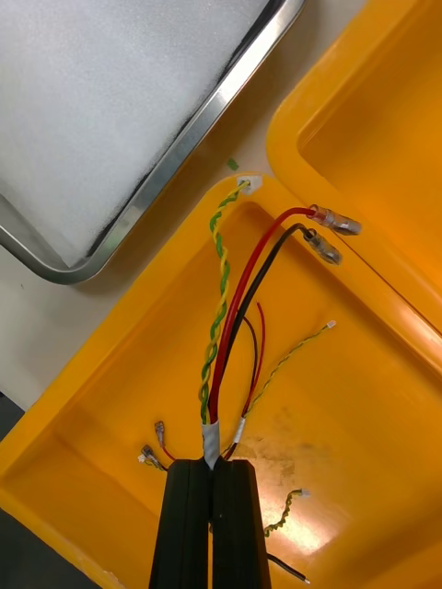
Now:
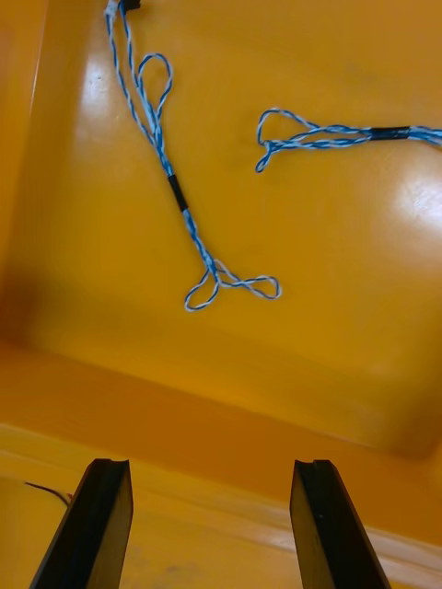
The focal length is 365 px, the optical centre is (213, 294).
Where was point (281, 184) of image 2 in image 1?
out of view
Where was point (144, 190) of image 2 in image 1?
out of view
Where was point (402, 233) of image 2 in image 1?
out of view
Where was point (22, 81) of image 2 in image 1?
out of view
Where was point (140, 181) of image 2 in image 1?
out of view
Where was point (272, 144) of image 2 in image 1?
out of view
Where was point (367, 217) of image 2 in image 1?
out of view
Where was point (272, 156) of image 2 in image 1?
out of view
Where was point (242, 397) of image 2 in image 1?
out of view
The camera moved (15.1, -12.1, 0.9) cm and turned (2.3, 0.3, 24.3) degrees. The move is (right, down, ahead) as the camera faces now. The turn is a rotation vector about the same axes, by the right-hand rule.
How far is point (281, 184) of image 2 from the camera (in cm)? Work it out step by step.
In image 1: out of view, so can't triangulate
Depth ≈ 19.8 cm
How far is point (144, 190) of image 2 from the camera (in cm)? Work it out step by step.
In image 1: out of view, so can't triangulate
Depth ≈ 20.2 cm
